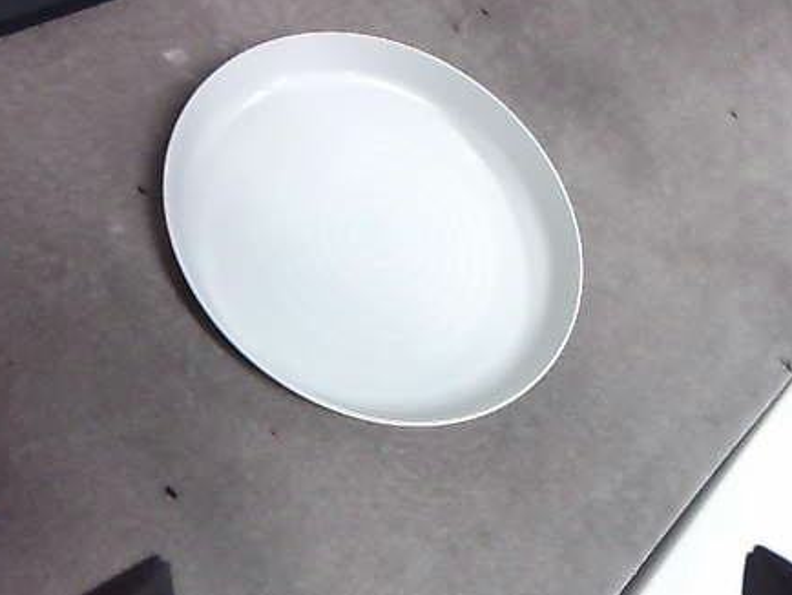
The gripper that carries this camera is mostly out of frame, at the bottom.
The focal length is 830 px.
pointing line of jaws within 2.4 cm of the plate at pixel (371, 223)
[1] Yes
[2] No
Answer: 2
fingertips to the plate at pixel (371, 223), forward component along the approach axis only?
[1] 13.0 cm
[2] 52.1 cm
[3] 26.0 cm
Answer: 3
